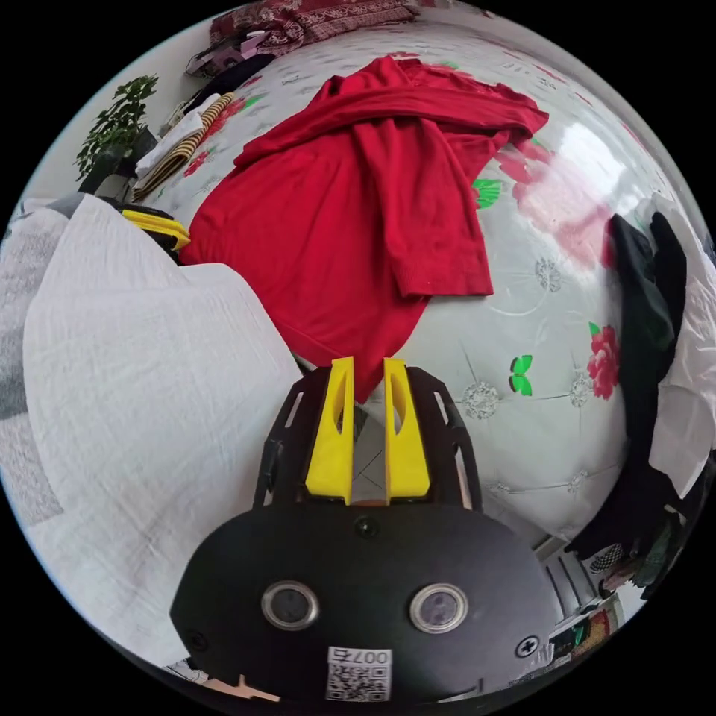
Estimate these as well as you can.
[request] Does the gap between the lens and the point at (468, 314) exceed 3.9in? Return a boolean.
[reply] true
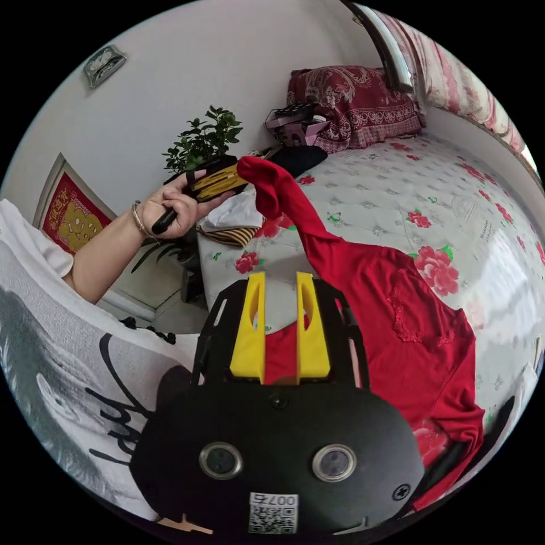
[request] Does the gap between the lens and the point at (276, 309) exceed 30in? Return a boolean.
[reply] false
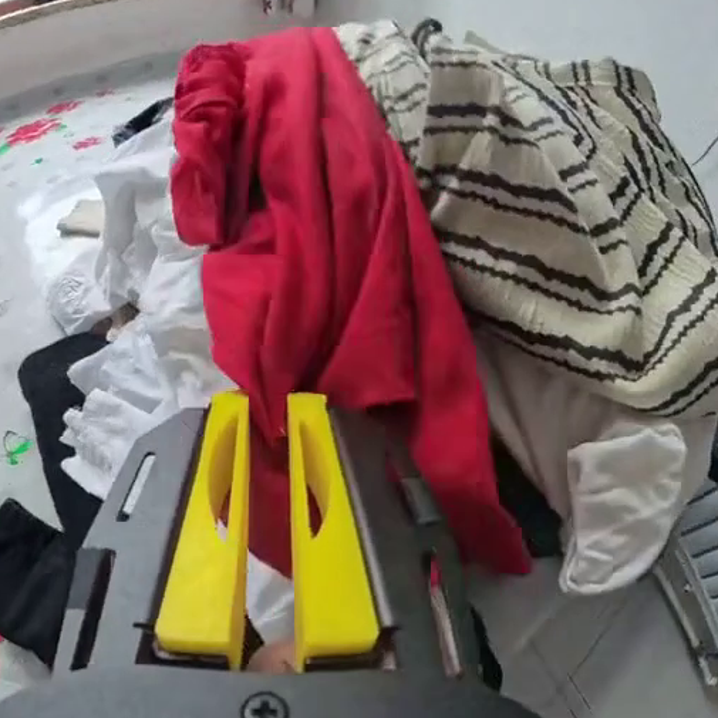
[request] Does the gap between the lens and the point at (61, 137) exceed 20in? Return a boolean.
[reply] true
